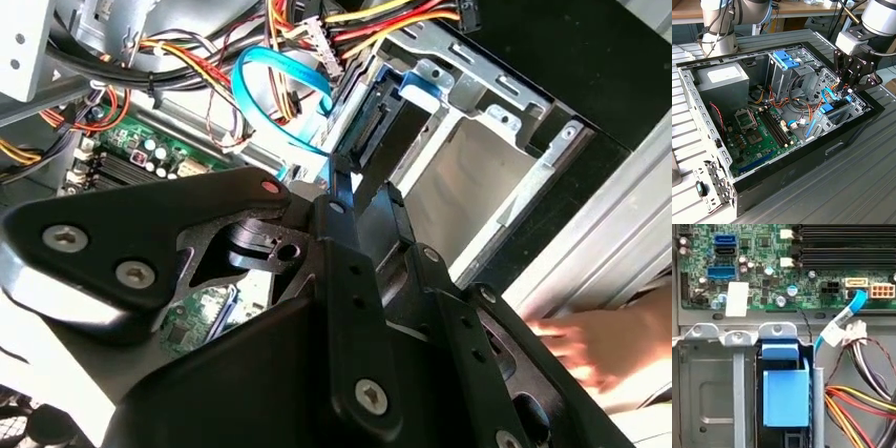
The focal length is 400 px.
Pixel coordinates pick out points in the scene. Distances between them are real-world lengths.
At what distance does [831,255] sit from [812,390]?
15.2 centimetres

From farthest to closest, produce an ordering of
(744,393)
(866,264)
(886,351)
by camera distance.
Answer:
(886,351) → (866,264) → (744,393)

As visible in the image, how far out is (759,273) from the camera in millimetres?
317

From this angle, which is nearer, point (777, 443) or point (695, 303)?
point (777, 443)

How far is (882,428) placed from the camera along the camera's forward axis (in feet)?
1.10

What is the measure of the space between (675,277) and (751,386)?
0.16 meters

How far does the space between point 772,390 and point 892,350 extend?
0.18m

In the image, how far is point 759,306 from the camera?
322mm

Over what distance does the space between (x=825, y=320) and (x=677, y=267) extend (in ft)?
0.41

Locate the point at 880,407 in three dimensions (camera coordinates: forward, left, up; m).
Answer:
(0.272, -0.066, -0.049)

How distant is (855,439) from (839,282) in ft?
0.41

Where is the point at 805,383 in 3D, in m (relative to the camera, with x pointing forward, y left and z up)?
(0.183, -0.010, -0.022)

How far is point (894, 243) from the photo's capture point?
0.32m

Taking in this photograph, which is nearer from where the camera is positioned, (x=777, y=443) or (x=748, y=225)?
(x=777, y=443)

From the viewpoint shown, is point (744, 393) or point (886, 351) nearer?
point (744, 393)

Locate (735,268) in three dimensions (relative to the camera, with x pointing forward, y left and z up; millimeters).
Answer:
(317, 38, 53)

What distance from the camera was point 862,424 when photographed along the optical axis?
13.32 inches

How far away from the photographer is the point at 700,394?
33.7 centimetres

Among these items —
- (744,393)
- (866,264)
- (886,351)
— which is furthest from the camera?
(886,351)

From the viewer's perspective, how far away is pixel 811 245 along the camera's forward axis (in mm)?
317

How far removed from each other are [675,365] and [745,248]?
109 mm

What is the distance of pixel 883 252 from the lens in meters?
0.32

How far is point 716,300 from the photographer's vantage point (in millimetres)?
319
